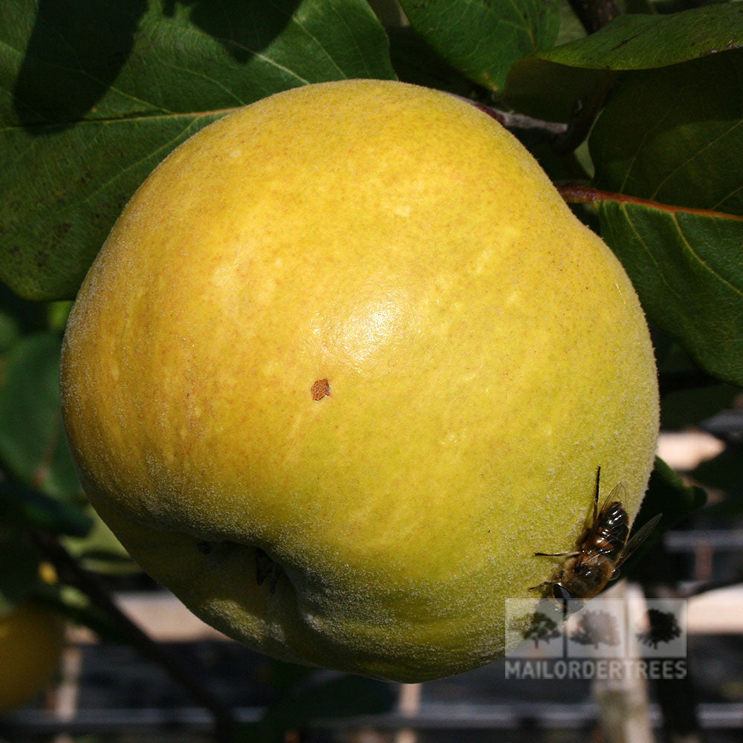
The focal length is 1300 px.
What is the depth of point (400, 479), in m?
0.144
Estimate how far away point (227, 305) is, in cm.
14.7
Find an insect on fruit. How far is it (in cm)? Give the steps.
Pixel: (598, 550)
Edge pixels: (559, 600), (623, 486)
Size in pixels = √((623 − 559)² + (600 − 486)²) = 131 px
Physical size ≈ 1.6 cm
Distance = focal length × physical size / size in pixels = 1300 × 1.6 / 131 = 15.9 cm
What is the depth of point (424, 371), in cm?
14.4
